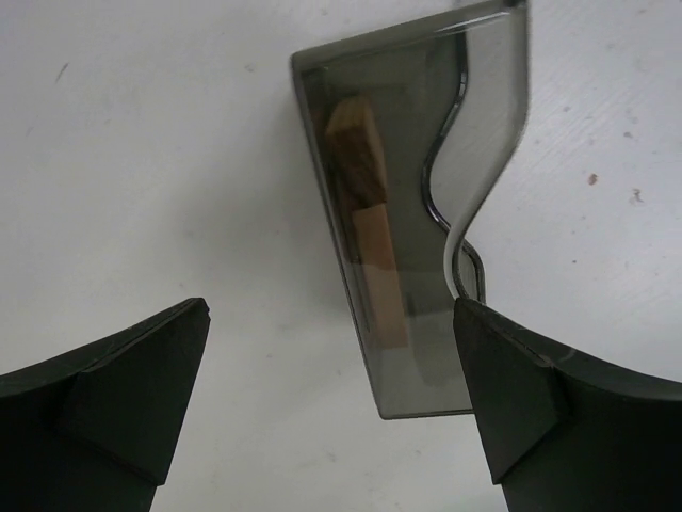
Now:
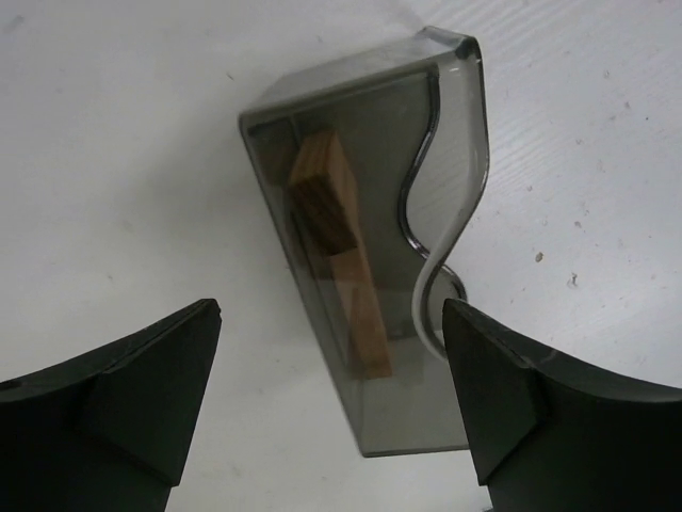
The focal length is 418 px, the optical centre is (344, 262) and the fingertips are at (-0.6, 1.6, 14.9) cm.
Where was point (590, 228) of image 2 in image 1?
[643, 136]
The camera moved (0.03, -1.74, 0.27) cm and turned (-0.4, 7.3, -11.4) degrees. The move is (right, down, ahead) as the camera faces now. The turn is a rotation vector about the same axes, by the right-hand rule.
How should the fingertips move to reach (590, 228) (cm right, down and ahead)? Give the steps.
Match in image 1: (643, 136)
Lens distortion: small
Without the rotation = (643, 136) rotated by (0.4, -7.3, 11.4) degrees = (587, 195)
Shift in y = 195 − 228 = -33 px
Pixels from centre = 195 − 262 = -67 px
Depth = (focal length × move down − pixels from centre × move ahead) ÷ shift = (418 × (-1.74) − (-67) × 0.27) ÷ (-33) = (-727.32 − (-18.09)) ÷ (-33) = -709.23 ÷ (-33) = 21.5 cm
Right of the camera ≈ 12.8 cm
Down from the camera ≈ -1.7 cm
From the fingertips = (right, down, depth) − fingertips = (12.8, -1.7, 21.5) − (-0.6, 1.6, 14.9) = (13.4, -3.3, 6.6) cm
If I closed now, would that point be between the fingertips? no
